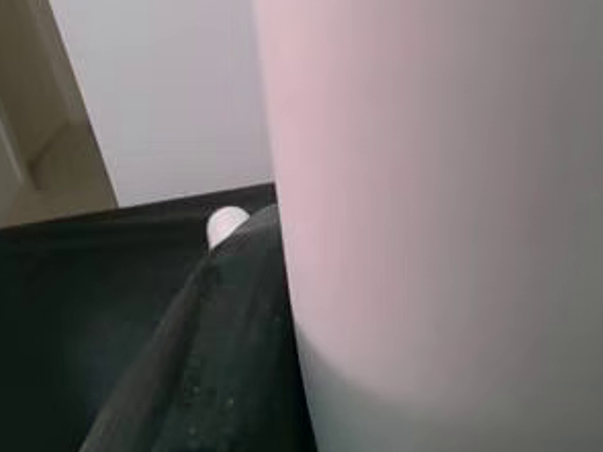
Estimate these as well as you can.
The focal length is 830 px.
> Range to the white table leg at [514, 37]?
A) 5 cm B) 3 cm C) 1 cm
A
> Say the depth of point [336, 436].
A) 5 cm B) 3 cm C) 7 cm
C
> What's the camera's distance to point [258, 358]?
A) 4 cm B) 9 cm C) 3 cm D) 6 cm
D
> Can you measure the white table leg at [514, 37] to point [229, 336]?
A) 3 cm B) 7 cm C) 14 cm
A
